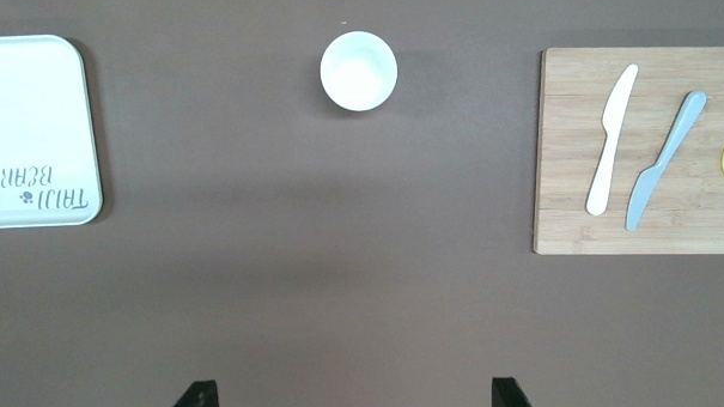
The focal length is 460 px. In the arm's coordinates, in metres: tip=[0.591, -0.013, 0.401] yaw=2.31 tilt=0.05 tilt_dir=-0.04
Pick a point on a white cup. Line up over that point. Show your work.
White cup: pixel (357, 70)
Spot straight below the gripper: (384, 218)
Error right in the image ~ -0.026 m
Error up in the image ~ 0.170 m
Image right, in the arm's axes = (cos(yaw), sin(yaw)) = (cos(2.31), sin(2.31)) = (-0.674, 0.739)
Image up, in the arm's axes = (-sin(yaw), cos(yaw)) = (-0.739, -0.674)
Move = error right * image right + error up * image up = -0.026 * (-0.674, 0.739) + 0.170 * (-0.739, -0.674) = (-0.108, -0.134) m
Target = tip + move = (0.591, -0.013) + (-0.108, -0.134) = (0.483, -0.147) m
Distance to move = sqrt((-0.108)**2 + (-0.134)**2) = 0.172 m
Lined up to begin with (within 0.02 m)? 0.172 >= 0.02, so no
